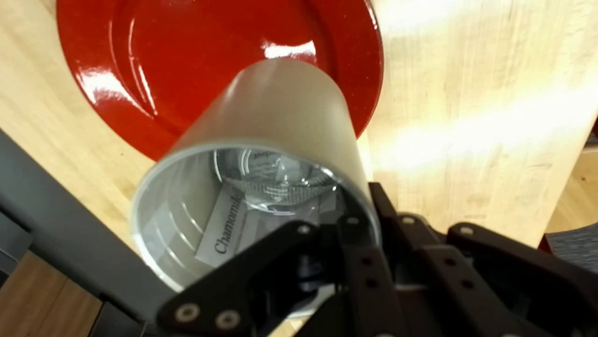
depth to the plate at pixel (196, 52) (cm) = 29
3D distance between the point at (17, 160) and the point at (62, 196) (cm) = 31
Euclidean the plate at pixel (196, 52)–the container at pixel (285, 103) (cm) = 18
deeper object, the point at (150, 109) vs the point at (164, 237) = point at (150, 109)
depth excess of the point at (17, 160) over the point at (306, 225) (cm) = 176
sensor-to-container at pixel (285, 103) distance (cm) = 15
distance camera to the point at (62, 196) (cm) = 207
